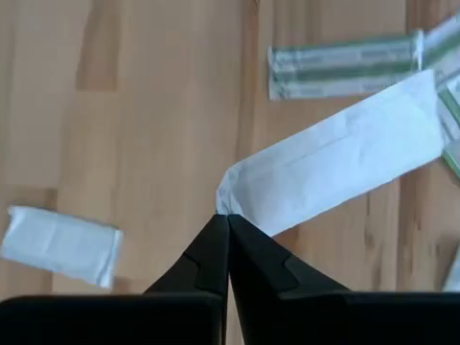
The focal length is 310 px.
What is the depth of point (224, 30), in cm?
20.4
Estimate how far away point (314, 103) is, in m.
0.19
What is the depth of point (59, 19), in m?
0.22
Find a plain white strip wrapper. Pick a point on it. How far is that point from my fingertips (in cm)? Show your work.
Where the fingertips would meet: at (232, 225), depth ≈ 10.9 cm
Plain white strip wrapper: at (378, 140), depth ≈ 13.8 cm
Ahead = object depth − fingertip depth = 13.8 − 10.9 = 2.9 cm
Right of the fingertips ≈ 6.8 cm
Down from the fingertips ≈ -3.3 cm
Total distance = √(ahead² + right² + down²) = √(2.9² + 6.8² + (-3.3)²) = 8.1 cm
